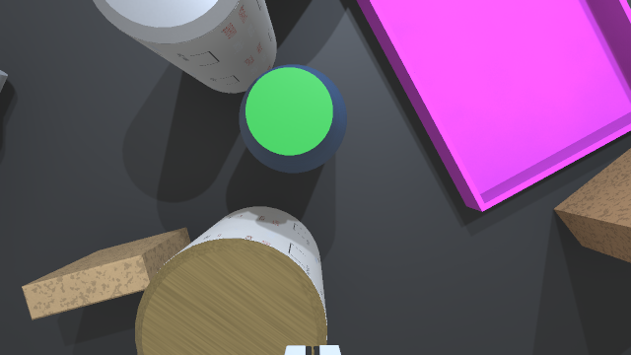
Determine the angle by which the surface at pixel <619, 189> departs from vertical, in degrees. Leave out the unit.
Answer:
0
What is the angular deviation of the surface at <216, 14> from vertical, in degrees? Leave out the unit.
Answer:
45
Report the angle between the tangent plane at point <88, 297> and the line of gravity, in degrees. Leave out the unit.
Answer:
89
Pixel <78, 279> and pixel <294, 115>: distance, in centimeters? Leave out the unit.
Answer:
12.8
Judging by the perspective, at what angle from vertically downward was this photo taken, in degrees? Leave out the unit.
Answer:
3
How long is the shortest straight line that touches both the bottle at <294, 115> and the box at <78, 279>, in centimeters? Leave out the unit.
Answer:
6.8
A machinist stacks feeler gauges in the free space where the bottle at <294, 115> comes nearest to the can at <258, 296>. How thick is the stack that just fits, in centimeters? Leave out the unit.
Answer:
2.7
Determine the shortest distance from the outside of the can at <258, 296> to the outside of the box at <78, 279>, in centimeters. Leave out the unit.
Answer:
0.5
